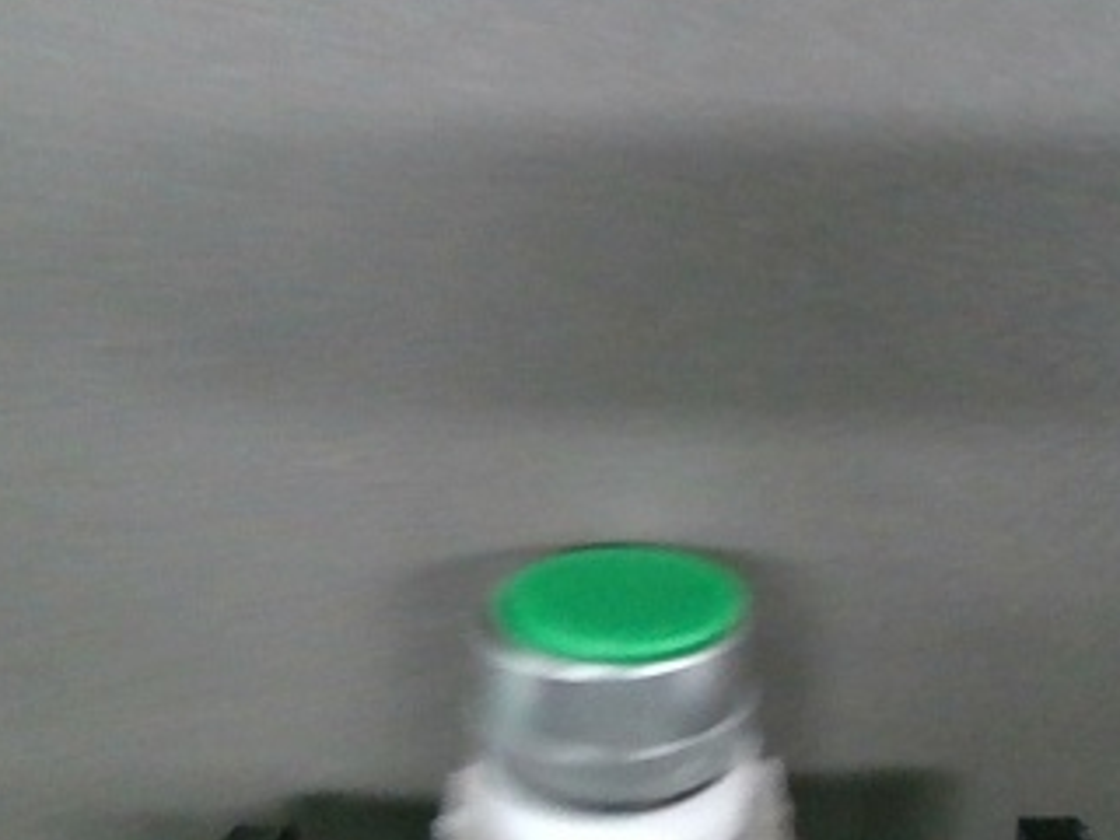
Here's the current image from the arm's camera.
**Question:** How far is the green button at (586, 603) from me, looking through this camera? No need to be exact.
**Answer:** roughly 14 cm

